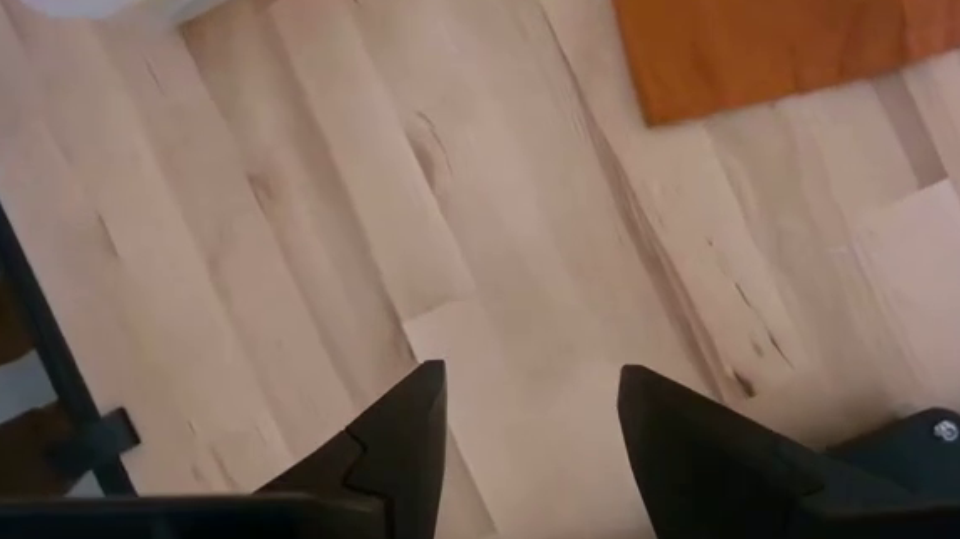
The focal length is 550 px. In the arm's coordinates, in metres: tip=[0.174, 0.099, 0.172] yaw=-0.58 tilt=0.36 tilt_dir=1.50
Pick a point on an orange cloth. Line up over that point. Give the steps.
Orange cloth: pixel (732, 47)
Going straight down, the gripper lands at: (554, 314)
Gap right in the picture ≈ 0.086 m
Gap up in the picture ≈ 0.134 m
Picture right, in the arm's axes = (cos(yaw), sin(yaw)) = (cos(-0.58), sin(-0.58)) = (0.836, -0.548)
Picture up, in the arm's axes = (-sin(yaw), cos(yaw)) = (0.548, 0.836)
Move = gap right × picture right + gap up × picture up = 0.086 × (0.836, -0.548) + 0.134 × (0.548, 0.836) = (0.145, 0.065) m
Goal = tip + move = (0.174, 0.099) + (0.145, 0.065) = (0.319, 0.164) m
Length of the move = √(0.145² + 0.065²) = 0.159 m
Lined up already (within 0.02 m)? 0.159 ≥ 0.02, so no
